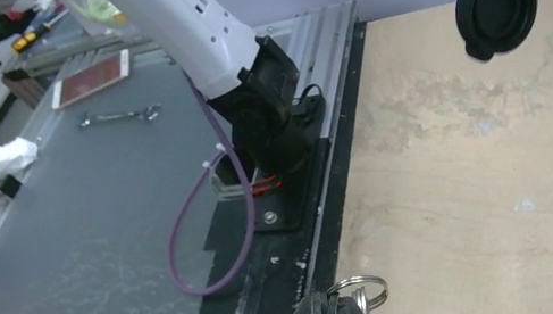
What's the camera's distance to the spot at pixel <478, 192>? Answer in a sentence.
The camera is 46.2 cm from the spot at pixel <478, 192>.
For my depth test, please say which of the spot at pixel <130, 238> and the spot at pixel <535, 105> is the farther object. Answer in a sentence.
The spot at pixel <130, 238> lies farther out.
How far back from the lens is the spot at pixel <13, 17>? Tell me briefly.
Estimated at 152.5 cm.
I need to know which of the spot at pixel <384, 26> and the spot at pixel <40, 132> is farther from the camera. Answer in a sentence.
The spot at pixel <40, 132> is deeper.
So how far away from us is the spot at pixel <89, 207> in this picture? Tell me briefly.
About 70.4 cm.
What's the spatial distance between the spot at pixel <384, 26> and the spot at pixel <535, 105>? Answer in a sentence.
I get 26.4 cm.
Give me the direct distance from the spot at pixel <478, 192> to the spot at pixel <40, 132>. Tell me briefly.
Looks like 74.5 cm.
